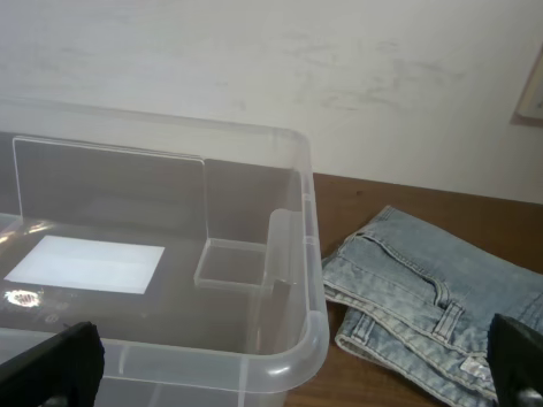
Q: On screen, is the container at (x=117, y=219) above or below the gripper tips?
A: above
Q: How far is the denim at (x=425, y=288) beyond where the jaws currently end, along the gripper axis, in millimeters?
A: 215
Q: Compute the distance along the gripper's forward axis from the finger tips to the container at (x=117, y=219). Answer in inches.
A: 11.5
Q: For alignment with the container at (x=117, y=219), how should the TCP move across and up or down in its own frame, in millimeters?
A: 179 to the left / 111 down
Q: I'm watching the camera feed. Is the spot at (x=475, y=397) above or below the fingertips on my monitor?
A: below
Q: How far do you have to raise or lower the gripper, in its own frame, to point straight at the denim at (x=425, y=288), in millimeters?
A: 144 down
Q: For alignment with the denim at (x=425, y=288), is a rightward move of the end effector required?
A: yep
